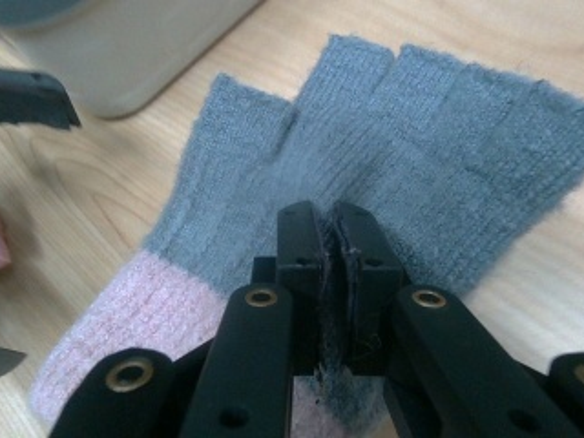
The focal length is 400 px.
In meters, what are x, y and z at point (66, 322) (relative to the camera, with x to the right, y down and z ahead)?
(-0.107, 0.049, 0.185)

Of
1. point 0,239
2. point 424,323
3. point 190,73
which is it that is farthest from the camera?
point 190,73

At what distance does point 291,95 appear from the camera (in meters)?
0.227

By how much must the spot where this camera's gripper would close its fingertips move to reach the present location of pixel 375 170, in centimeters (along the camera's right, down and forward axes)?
(1.8, -2.3, 0.3)

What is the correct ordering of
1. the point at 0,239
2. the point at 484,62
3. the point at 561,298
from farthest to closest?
the point at 484,62 → the point at 0,239 → the point at 561,298

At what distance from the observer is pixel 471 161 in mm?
112

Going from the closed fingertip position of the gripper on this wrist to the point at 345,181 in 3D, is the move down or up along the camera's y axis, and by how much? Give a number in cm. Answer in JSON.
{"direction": "up", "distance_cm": 1.9}

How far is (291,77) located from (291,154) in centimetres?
13.2

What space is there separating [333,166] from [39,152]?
0.664ft

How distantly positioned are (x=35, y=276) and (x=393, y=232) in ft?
0.597

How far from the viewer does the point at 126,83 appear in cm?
21.6

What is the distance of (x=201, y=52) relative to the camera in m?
0.245

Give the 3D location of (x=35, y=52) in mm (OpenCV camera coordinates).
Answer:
(-121, -79, 182)

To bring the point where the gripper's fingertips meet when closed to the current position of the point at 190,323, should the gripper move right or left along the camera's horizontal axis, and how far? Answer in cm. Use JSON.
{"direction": "left", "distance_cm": 3.8}

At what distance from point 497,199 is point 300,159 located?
0.055 metres

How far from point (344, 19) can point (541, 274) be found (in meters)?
0.183

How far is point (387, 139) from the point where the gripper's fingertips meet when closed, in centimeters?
4.0

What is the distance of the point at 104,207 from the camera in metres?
0.210

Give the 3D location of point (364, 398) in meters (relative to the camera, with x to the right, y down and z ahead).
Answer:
(0.015, 0.038, 0.084)

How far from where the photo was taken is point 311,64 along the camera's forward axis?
235 millimetres

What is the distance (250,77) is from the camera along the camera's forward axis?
23.7 cm

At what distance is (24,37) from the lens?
17.2 cm

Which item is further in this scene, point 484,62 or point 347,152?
point 484,62

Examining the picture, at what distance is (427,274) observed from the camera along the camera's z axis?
11.0 cm

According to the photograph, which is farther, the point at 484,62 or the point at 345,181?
the point at 484,62

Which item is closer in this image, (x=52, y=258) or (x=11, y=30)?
(x=11, y=30)

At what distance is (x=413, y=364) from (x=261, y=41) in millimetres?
232
